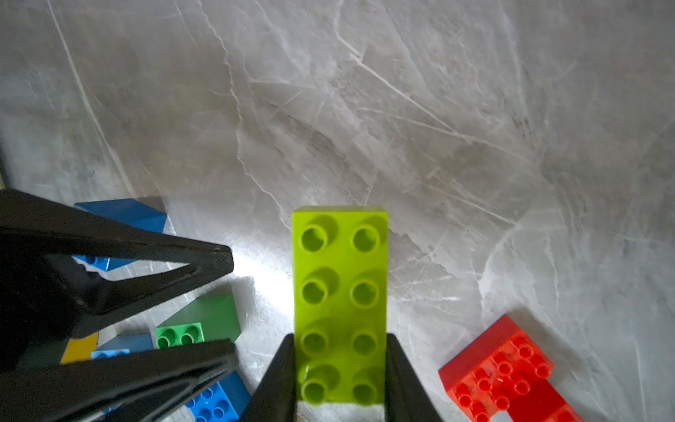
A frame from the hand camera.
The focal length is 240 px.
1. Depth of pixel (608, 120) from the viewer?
0.153 metres
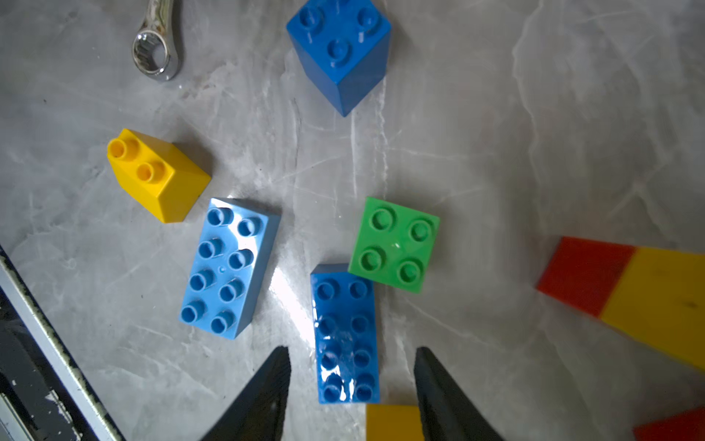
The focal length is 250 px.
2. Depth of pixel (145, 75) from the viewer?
0.139 metres
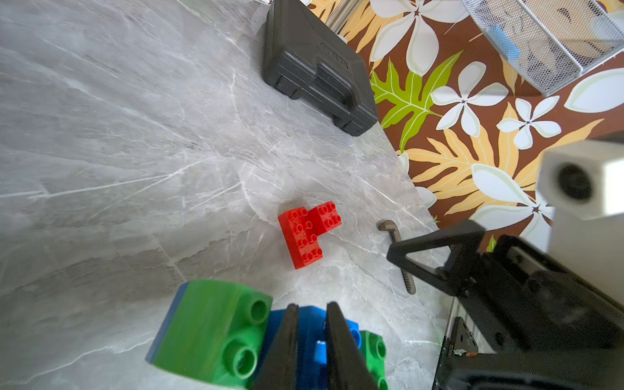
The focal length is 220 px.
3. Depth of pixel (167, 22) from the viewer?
0.279 metres
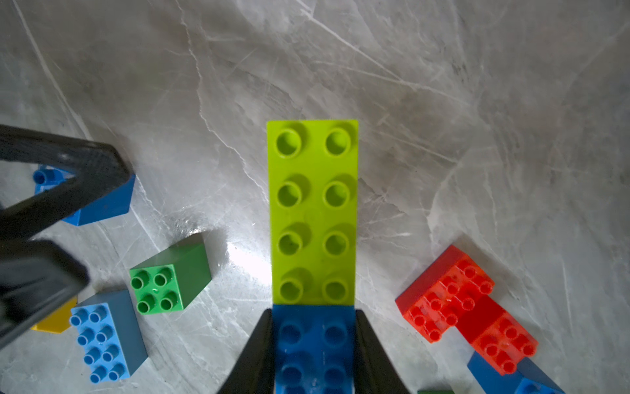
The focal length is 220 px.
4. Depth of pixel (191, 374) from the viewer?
0.201 metres
